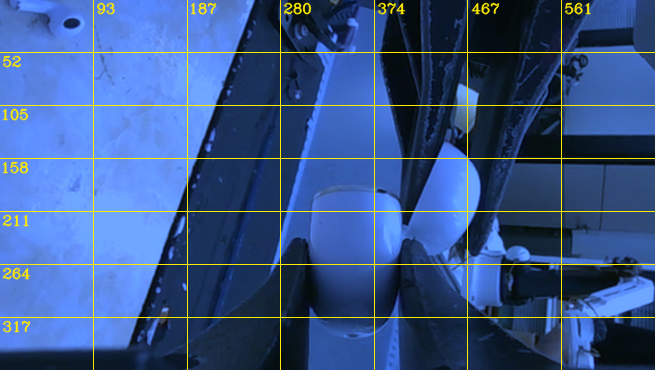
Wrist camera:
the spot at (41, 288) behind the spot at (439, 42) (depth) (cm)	13.0
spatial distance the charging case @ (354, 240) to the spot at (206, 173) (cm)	27.8
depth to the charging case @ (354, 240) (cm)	12.6
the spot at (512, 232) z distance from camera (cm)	476.3
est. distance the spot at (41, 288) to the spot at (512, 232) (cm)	482.1
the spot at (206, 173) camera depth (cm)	39.0
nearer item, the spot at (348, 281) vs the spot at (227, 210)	spot at (348, 281)
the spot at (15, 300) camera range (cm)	26.4
